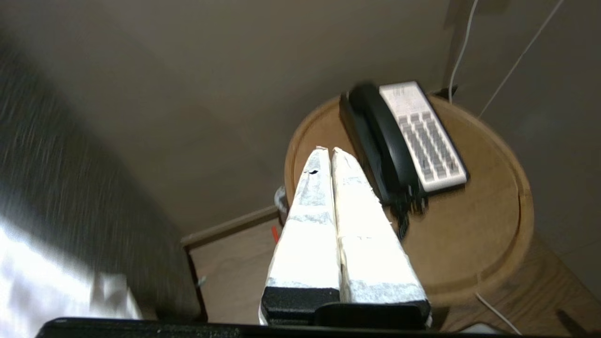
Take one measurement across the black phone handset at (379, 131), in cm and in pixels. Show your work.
Physical size: about 22.0 cm
Opposite edges: (362, 83), (408, 211)
Apparent size = sqrt((408 - 362)^2 + (211 - 83)^2) = 136 px
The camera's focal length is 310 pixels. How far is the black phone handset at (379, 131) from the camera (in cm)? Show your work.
Distance = focal length * physical size / apparent size = 310 * 22.0 / 136 = 50.1 cm
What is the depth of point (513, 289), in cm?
101.0
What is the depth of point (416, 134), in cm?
49.3
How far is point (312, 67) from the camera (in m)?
0.636
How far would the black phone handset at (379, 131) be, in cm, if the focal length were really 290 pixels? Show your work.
Distance = focal length * physical size / apparent size = 290 * 22.0 / 136 = 46.9 cm
